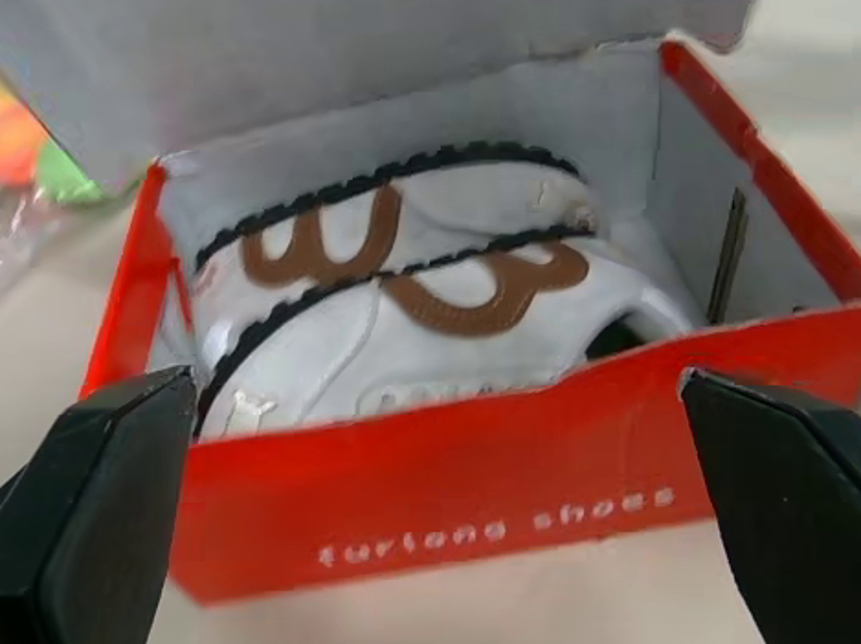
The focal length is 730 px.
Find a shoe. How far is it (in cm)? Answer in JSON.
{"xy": [494, 320], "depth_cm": 19.8}
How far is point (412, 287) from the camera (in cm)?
20.9
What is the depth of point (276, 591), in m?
0.22
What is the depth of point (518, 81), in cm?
24.5
